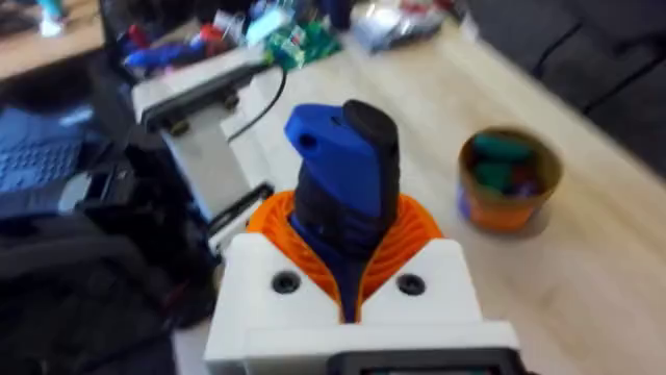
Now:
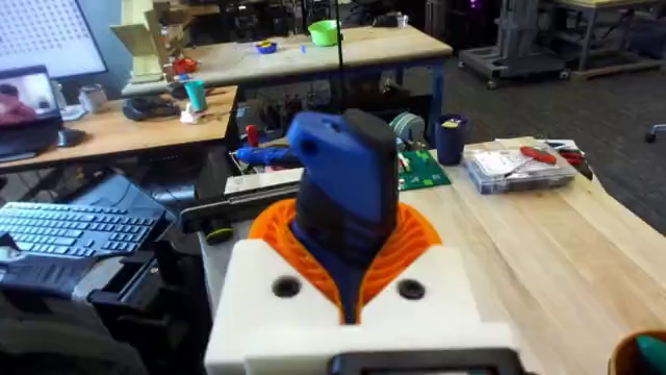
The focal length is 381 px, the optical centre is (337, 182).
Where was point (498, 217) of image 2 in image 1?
[386, 72]
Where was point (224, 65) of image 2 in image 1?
out of view
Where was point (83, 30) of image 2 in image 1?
out of view
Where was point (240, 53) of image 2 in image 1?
out of view
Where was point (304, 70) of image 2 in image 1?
out of view
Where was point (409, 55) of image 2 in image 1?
out of view
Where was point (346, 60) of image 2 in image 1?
out of view
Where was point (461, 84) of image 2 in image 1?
out of view
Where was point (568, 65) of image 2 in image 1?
out of view
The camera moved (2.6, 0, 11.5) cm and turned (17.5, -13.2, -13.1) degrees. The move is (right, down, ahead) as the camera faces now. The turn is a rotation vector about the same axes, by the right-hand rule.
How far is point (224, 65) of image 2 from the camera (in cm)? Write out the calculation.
Match in image 1: out of view, so can't triangulate
Depth by eye ≈ 206.9 cm
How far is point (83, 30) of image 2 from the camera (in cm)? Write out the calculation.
Match in image 1: out of view, so can't triangulate
Depth by eye ≈ 150.1 cm
